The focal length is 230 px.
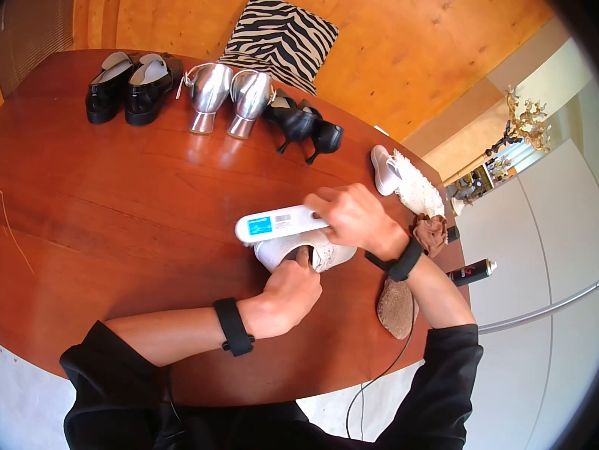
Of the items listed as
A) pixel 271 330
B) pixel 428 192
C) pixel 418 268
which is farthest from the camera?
pixel 428 192

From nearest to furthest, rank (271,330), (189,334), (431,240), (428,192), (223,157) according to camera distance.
(189,334) < (271,330) < (223,157) < (431,240) < (428,192)

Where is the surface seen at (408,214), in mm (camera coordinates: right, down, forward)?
(324, -32, 625)

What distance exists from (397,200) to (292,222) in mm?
431

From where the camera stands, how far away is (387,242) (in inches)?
10.54

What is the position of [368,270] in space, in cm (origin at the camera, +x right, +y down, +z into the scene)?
(13.3, 8.6, 42.0)

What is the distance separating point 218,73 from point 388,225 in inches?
13.07

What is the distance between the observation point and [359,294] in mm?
401

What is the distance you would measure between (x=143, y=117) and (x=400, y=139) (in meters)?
1.866

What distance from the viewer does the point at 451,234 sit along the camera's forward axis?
69.1 centimetres

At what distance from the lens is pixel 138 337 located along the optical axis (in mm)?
161

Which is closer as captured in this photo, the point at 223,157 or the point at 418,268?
the point at 418,268

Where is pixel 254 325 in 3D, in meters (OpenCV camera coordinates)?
(-0.044, 0.103, 0.217)

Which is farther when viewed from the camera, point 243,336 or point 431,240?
point 431,240

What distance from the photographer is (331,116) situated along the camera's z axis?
0.602 meters

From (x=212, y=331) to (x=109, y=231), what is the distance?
204 mm

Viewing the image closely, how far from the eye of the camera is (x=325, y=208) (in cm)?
27.0

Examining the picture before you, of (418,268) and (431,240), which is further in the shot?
(431,240)

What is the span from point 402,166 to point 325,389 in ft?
2.224

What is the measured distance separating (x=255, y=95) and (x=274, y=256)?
26.2 cm

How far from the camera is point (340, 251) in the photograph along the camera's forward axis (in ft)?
1.206

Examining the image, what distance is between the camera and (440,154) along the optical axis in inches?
62.51

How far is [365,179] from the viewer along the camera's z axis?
22.31 inches
